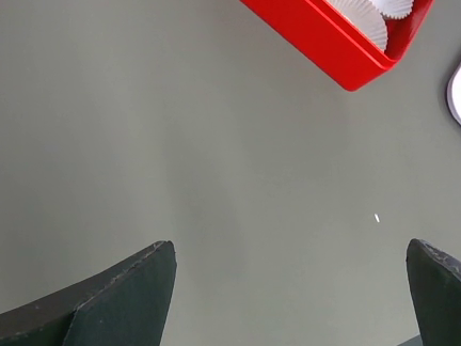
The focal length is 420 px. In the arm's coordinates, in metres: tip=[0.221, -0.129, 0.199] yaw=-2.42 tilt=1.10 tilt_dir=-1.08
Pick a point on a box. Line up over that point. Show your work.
Box: at (292, 30)
Going straight down, the gripper lands at: (192, 263)
Error right in the image ≈ 0.071 m
Error up in the image ≈ 0.197 m
Image right, in the arm's axes = (cos(yaw), sin(yaw)) = (cos(-2.42), sin(-2.42)) = (-0.751, -0.661)
Image up, in the arm's axes = (-sin(yaw), cos(yaw)) = (0.661, -0.751)
Move = error right × image right + error up × image up = 0.071 × (-0.751, -0.661) + 0.197 × (0.661, -0.751) = (0.077, -0.195) m
Target = tip + move = (0.221, -0.129) + (0.077, -0.195) = (0.298, -0.324) m
Distance to move = √(0.077² + (-0.195)²) = 0.210 m
Lined up to begin with (within 0.02 m)? 0.210 ≥ 0.02, so no
